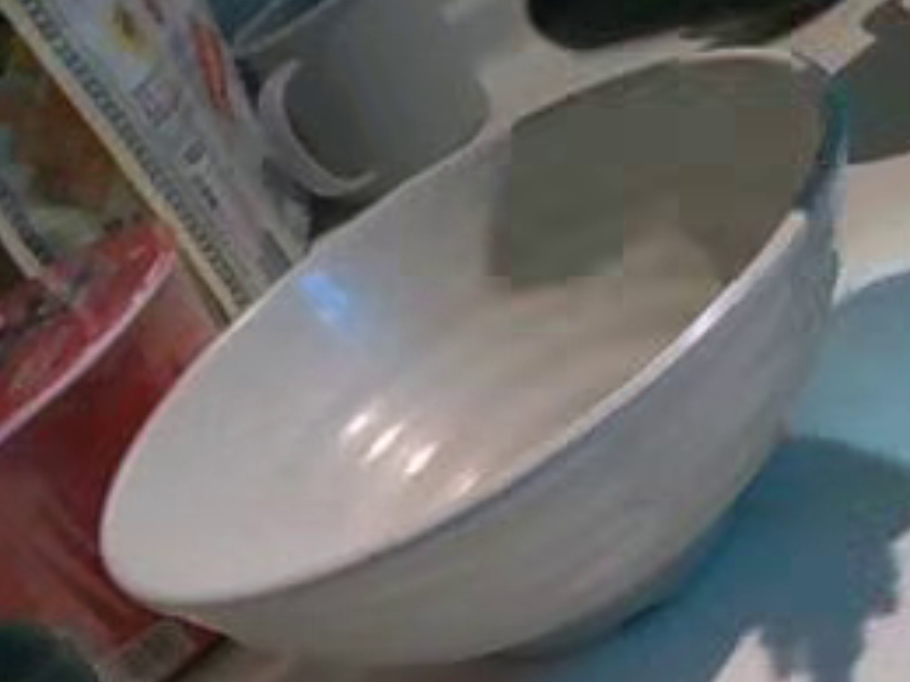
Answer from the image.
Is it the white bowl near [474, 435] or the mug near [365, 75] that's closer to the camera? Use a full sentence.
Of the mug near [365, 75] and the white bowl near [474, 435], the one nearer the lens is the white bowl.
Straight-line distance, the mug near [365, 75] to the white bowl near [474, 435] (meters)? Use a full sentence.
The real-world distance between the mug near [365, 75] and the white bowl near [474, 435] is approximately 0.280 m.
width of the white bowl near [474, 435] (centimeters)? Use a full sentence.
The physical width of the white bowl near [474, 435] comes out to 12.8 cm.
